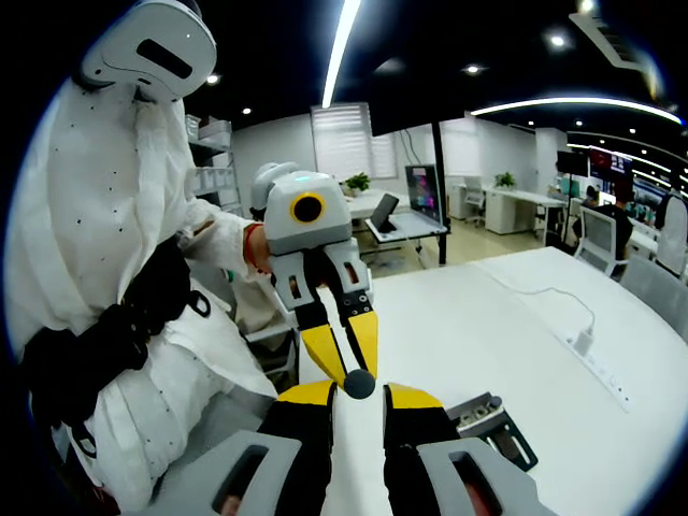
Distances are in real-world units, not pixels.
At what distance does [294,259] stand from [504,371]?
415 millimetres

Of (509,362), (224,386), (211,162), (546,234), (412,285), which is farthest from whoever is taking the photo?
(546,234)

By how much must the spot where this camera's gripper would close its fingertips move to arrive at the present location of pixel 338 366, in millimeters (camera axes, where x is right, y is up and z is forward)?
(-14, 5, 7)

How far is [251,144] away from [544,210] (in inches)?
223.43

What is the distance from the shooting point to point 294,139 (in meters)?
3.731

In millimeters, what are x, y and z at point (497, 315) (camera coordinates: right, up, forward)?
(356, -104, 485)

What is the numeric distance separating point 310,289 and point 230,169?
296.2cm

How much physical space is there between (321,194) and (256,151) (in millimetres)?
4600

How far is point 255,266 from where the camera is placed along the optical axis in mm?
273

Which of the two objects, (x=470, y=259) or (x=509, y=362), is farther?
(x=470, y=259)

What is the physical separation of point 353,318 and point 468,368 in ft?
1.104

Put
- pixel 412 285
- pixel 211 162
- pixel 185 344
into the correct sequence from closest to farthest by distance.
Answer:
1. pixel 185 344
2. pixel 412 285
3. pixel 211 162

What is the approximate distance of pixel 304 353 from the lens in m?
0.459

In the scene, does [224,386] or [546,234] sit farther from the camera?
[546,234]

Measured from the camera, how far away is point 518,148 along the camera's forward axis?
162.10 inches

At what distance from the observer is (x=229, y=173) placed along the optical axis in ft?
7.596

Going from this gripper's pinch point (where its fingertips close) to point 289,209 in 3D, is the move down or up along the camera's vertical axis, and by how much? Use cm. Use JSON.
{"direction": "up", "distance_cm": 11.2}

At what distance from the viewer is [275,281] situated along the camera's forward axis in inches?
7.16

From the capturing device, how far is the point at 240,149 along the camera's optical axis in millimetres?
3579

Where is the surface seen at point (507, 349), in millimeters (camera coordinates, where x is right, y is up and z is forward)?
(319, -159, 380)

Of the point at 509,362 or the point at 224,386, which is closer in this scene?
the point at 224,386

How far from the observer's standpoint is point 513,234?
10.986 feet

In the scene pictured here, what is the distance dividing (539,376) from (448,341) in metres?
0.217

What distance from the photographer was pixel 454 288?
0.626 meters

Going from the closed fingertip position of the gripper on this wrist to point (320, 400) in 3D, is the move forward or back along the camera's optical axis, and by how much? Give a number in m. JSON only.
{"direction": "back", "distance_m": 0.046}

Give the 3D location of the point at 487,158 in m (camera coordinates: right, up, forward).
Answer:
(3.118, 2.719, 4.206)

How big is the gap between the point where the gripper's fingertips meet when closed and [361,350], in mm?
18
